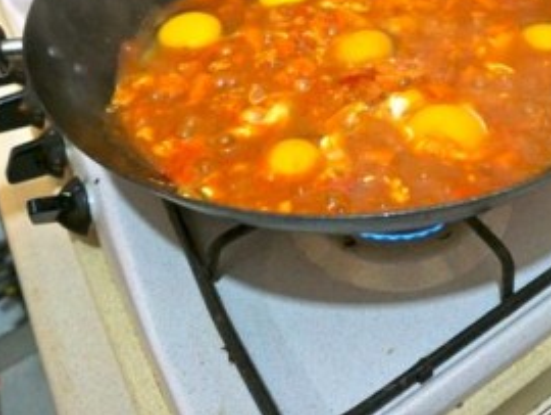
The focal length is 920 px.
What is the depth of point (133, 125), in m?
0.591
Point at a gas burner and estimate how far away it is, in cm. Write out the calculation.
Pixel: (401, 256)
Edges: (307, 260), (490, 252)
Span in the image = sqrt((490 - 307)^2 + (260 - 252)^2) = 183 px
Actual span ≈ 10.6 cm
Depth = focal length * actual span / span in the image = 920 * 10.6 / 183 = 53.3 cm
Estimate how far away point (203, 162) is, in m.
0.567
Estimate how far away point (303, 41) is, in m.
0.659
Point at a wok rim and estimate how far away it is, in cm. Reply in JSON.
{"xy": [409, 213], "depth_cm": 42.4}
